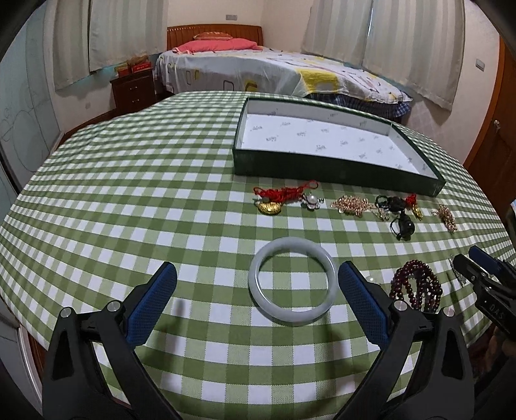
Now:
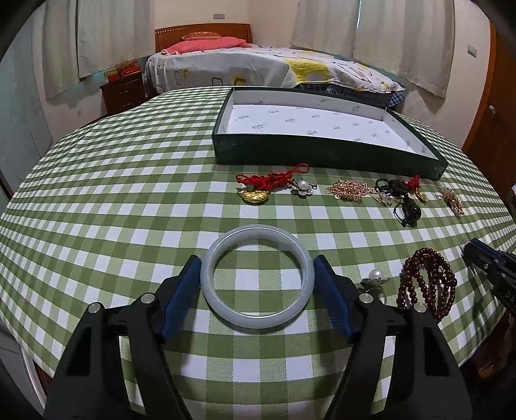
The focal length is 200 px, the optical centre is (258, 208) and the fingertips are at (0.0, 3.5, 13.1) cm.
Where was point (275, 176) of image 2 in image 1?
[288, 191]
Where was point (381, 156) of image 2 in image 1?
[383, 175]
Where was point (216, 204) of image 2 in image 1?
[236, 212]
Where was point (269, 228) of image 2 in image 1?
[286, 236]
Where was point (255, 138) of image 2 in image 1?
[273, 155]
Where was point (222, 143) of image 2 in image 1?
[241, 157]
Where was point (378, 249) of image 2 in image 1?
[374, 259]
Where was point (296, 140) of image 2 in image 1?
[310, 159]
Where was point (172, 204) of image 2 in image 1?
[195, 210]
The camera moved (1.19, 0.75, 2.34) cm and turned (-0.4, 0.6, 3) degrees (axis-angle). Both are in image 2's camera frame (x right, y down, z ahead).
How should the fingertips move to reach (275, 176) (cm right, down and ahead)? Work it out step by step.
Match in image 1: (288, 191)
Lens distortion: small
With the camera's turn undone = (288, 191) rotated by (0.4, -0.6, -3) degrees = (285, 188)
Disparity in y = 188 - 176 = 12 px
Pixels from centre = 188 - 208 = -20 px
Depth = (focal length * move down - pixels from centre * move ahead) / disparity = (200 * 0.75 - (-20) * 2.34) / 12 = (150 - (-46.8)) / 12 = 196.8 / 12 = 16.4 cm
Right of the camera = (x - centre x) * depth / focal length = (275 - 258) * 16.4 / 200 = 1.4 cm
Down from the camera = (y - centre y) * depth / focal length = (176 - 208) * 16.4 / 200 = -2.6 cm
From the fingertips = (right, down, depth) - fingertips = (1.4, -2.6, 16.4) - (0.0, 3.5, 13.1) = (1.4, -6.1, 3.3) cm
Between the fingers? no
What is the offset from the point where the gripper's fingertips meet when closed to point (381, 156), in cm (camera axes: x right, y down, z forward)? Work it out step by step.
Match in image 1: (383, 175)
Lens distortion: too large to triangulate
Depth ~ 18.9 cm
Right of the camera ~ 13.9 cm
Down from the camera ~ -5.9 cm
From the fingertips = (right, down, depth) - fingertips = (13.9, -5.9, 18.9) - (0.0, 3.5, 13.1) = (13.9, -9.4, 5.8) cm
Between the fingers? no
